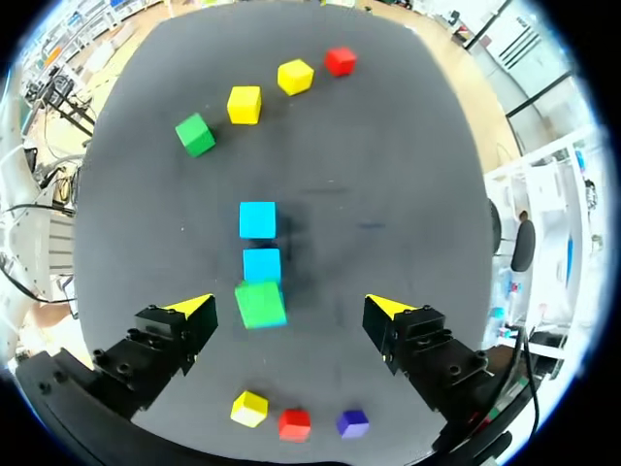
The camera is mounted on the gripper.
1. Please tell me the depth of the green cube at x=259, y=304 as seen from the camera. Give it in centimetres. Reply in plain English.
Along the camera's viewing axis, the green cube at x=259, y=304 is 13.2 cm out.
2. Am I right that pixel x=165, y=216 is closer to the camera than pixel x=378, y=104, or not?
Yes.
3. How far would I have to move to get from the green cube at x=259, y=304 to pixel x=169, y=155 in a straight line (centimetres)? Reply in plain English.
A string stretched from the green cube at x=259, y=304 to pixel x=169, y=155 would measure 19.3 cm.
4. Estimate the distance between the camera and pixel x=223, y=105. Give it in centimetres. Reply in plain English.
Relative to the camera, pixel x=223, y=105 sits at a depth of 20.8 cm.
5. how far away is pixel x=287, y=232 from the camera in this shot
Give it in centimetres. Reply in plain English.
The photo places pixel x=287, y=232 at a depth of 19.9 cm.
